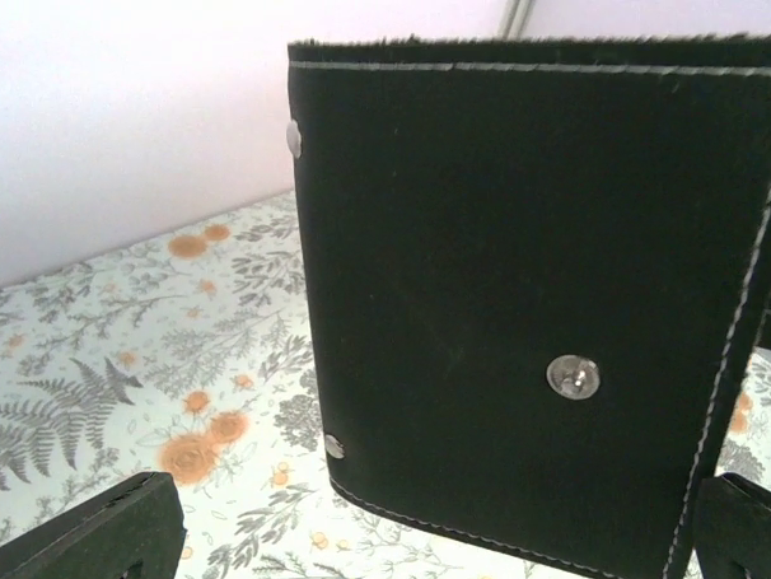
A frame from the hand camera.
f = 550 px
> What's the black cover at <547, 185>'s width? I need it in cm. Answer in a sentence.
The black cover at <547, 185> is approximately 8.2 centimetres in width.
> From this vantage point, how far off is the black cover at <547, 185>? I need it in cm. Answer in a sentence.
The depth of the black cover at <547, 185> is 8.5 centimetres.
